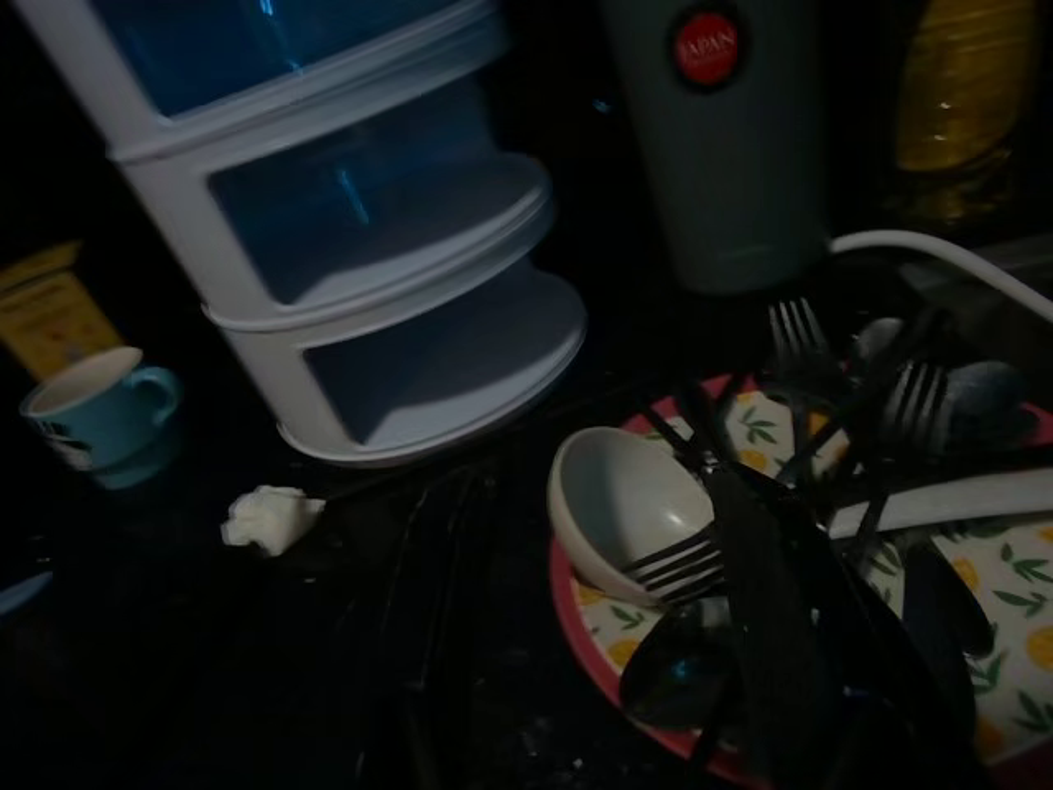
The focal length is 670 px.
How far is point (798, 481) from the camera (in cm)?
29.3
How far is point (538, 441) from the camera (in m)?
0.398
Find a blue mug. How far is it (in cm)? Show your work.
Location: (99, 413)
Endpoints: (69, 367), (166, 464)
Size in pixels = sqrt((166 - 69)^2 + (464 - 367)^2) = 137 px
True size ≈ 10.0 cm
Distance = focal length * true size / size in pixels = 670 * 10.0 / 137 = 48.9 cm
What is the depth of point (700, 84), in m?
0.389
